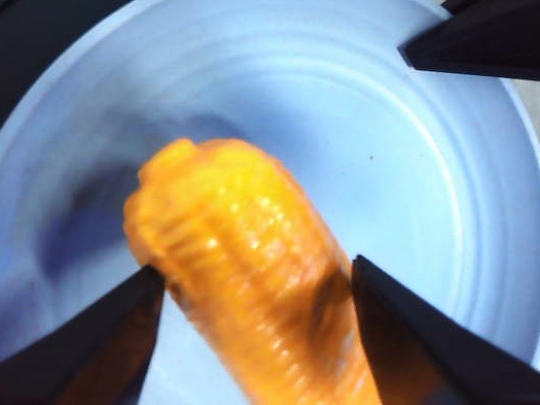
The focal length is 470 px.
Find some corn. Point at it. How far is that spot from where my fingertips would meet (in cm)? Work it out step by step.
Where the fingertips would meet: pixel (263, 270), depth ~ 12.3 cm
Corn: pixel (243, 262), depth ~ 11.2 cm
Ahead = object depth - fingertip depth = 11.2 - 12.3 = -1.1 cm
Right of the fingertips ~ -0.5 cm
Down from the fingertips ~ -0.5 cm
Distance = sqrt(ahead**2 + right**2 + down**2) = sqrt((-1.1)**2 + (-0.5)**2 + (-0.5)**2) = 1.3 cm
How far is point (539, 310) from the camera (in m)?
0.176
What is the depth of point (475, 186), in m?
0.192
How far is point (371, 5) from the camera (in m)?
0.161
